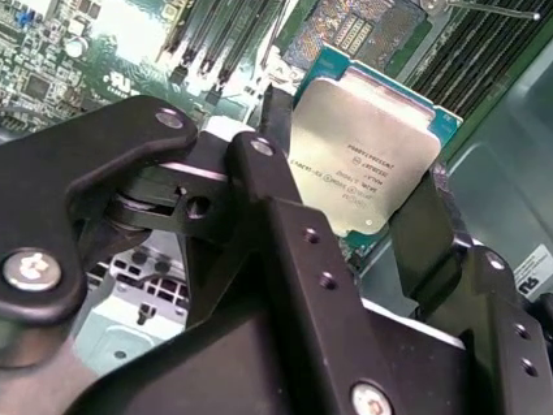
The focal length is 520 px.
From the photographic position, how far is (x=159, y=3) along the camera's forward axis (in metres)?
0.259

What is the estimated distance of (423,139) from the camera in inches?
5.53

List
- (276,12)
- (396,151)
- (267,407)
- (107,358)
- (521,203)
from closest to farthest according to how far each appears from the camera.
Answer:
(267,407) → (396,151) → (521,203) → (276,12) → (107,358)

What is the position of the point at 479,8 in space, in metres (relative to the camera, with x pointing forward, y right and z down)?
(0.249, 0.102, -0.101)

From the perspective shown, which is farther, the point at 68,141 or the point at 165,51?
the point at 165,51

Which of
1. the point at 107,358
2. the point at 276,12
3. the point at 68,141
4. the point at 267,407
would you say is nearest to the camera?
the point at 267,407

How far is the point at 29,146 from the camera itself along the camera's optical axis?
81 millimetres

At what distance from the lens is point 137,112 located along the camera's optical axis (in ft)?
0.333

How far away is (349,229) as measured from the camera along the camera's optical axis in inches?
6.20

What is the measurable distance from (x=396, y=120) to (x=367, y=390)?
9.0 cm

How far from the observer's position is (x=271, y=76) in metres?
0.272

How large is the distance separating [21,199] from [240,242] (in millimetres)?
36

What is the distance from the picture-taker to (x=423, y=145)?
0.141 metres

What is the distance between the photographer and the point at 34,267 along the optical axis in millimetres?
63

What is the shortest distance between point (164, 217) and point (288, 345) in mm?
45

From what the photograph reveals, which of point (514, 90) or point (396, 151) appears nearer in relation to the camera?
point (396, 151)

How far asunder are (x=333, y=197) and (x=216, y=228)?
0.166ft

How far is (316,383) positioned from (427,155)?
96 mm

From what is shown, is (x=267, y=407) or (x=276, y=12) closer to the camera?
(x=267, y=407)

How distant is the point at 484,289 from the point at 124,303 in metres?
0.195

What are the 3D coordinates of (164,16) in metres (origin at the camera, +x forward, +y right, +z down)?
(0.262, -0.057, -0.098)

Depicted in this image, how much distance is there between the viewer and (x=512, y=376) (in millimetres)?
80

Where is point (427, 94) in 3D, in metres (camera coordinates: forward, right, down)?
(0.277, 0.083, -0.062)
